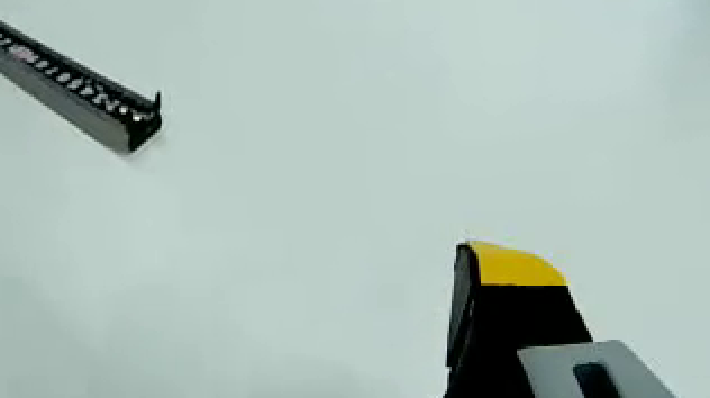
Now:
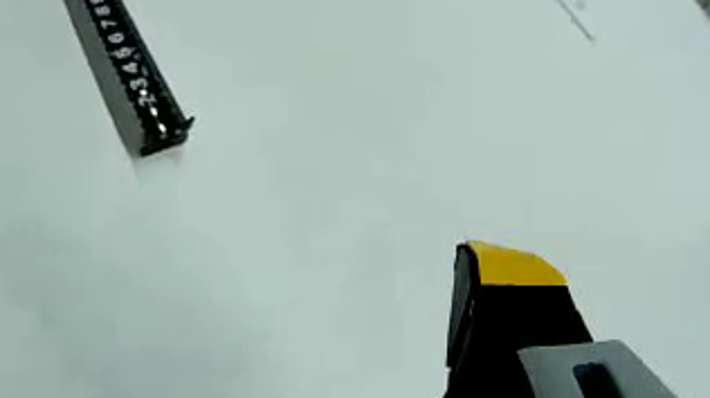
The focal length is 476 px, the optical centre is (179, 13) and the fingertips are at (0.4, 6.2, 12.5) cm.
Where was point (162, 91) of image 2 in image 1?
[122, 92]
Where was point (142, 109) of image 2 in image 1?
[114, 113]
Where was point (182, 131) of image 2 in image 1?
[154, 114]
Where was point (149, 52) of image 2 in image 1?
[96, 73]
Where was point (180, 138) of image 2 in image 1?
[156, 121]
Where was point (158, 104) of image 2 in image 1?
[124, 103]
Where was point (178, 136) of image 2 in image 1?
[153, 120]
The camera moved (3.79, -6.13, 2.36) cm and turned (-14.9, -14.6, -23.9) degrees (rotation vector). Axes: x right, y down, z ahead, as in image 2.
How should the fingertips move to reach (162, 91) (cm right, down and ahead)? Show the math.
Match in image 1: (122, 92)
Lens distortion: small
With the camera's turn undone = (122, 92) rotated by (14.9, 14.6, 23.9) degrees = (240, -34)
Shift in y = -34 - 91 = -125 px
Pixels from centre = -34 - 13 = -47 px
Depth = (focal length * move down - pixels from centre * move ahead) / shift = (476 * (-6.13) - (-47) * 2.36) / (-125) = (-2917.88 - (-110.92)) / (-125) = -2806.96 / (-125) = 22.5 cm
Right of the camera = (x - centre x) * depth / focal length = (162 - 179) * 22.5 / 476 = -0.8 cm
Down from the camera = (y - centre y) * depth / focal length = (91 - 13) * 22.5 / 476 = 3.7 cm
Offset = (right, down, depth) - fingertips = (-0.8, 3.7, 22.5) - (0.4, 6.2, 12.5) = (-1.2, -2.5, 10.0) cm
Between the fingers? no
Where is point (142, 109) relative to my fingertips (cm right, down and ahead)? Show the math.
Match in image 1: (114, 113)
Lens distortion: small
With the camera's turn undone = (114, 113) rotated by (14.9, 14.6, 23.9) degrees = (224, -19)
Shift in y = -19 - 109 = -128 px
Pixels from centre = -19 - 13 = -32 px
Depth = (focal length * move down - pixels from centre * move ahead) / shift = (476 * (-6.13) - (-32) * 2.36) / (-128) = (-2917.88 - (-75.52)) / (-128) = -2842.36 / (-128) = 22.2 cm
Right of the camera = (x - centre x) * depth / focal length = (142 - 179) * 22.2 / 476 = -1.7 cm
Down from the camera = (y - centre y) * depth / focal length = (109 - 13) * 22.2 / 476 = 4.5 cm
Offset = (right, down, depth) - fingertips = (-1.7, 4.5, 22.2) - (0.4, 6.2, 12.5) = (-2.1, -1.7, 9.7) cm
Between the fingers? no
